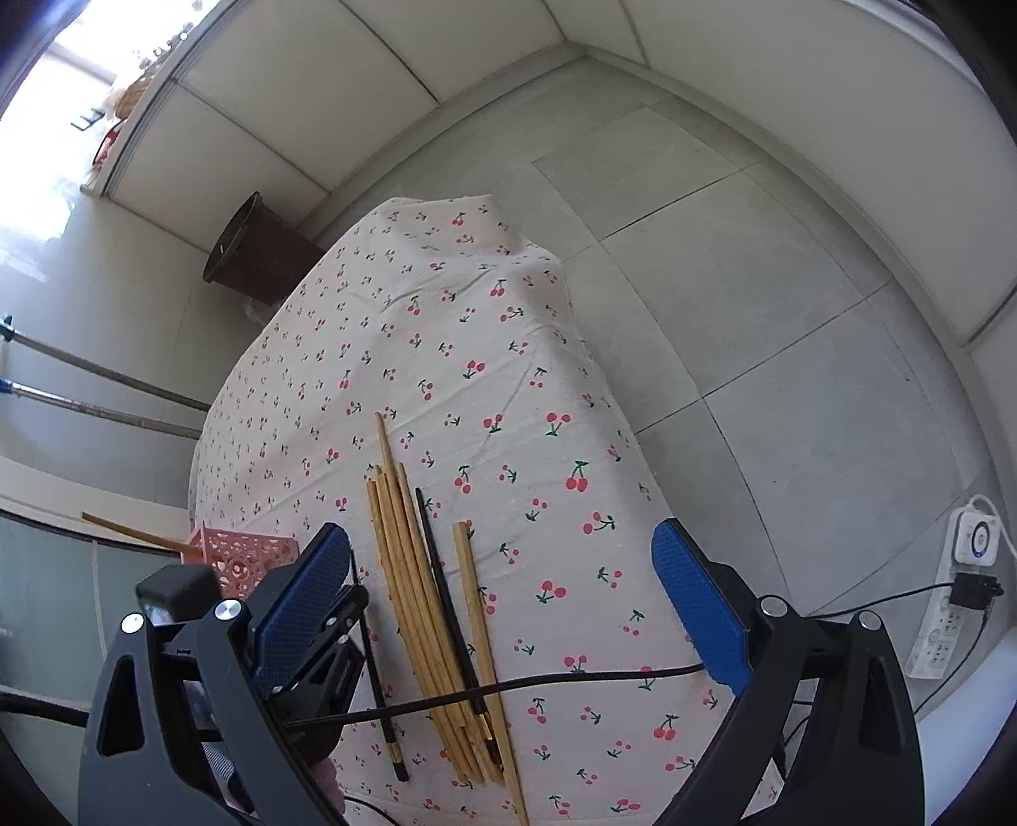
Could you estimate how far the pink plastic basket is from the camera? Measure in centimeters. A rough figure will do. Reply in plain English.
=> The pink plastic basket sits about 26 cm away.
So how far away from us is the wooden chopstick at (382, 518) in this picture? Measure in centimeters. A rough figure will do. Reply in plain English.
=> Depth: 27 cm.
